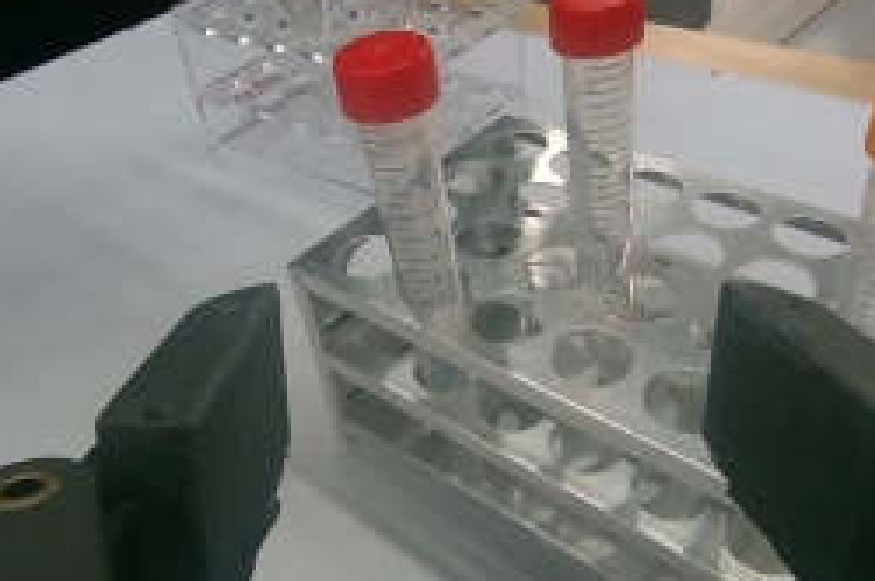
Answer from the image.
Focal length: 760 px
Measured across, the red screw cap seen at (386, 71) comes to 20mm.
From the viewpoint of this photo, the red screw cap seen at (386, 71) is 149mm away.
